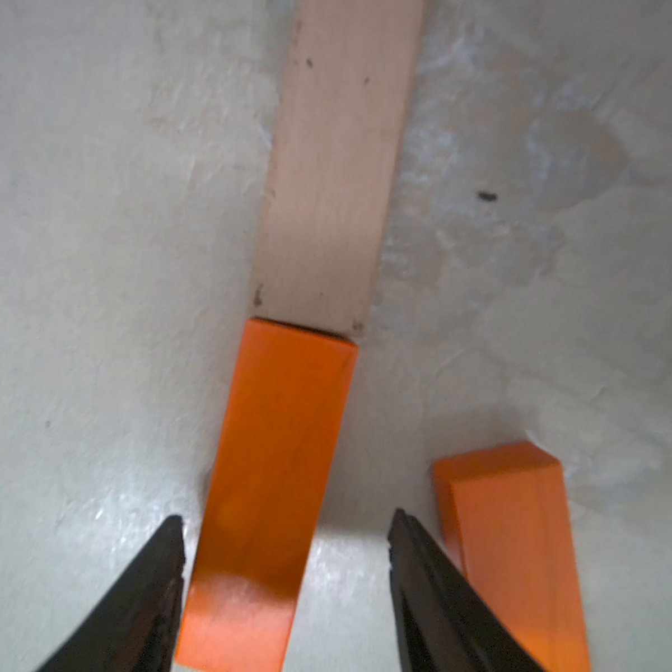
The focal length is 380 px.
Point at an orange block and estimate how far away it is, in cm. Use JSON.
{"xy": [293, 365], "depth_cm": 9.3}
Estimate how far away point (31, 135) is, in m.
0.103
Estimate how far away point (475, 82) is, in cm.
10.0
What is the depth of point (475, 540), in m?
0.096
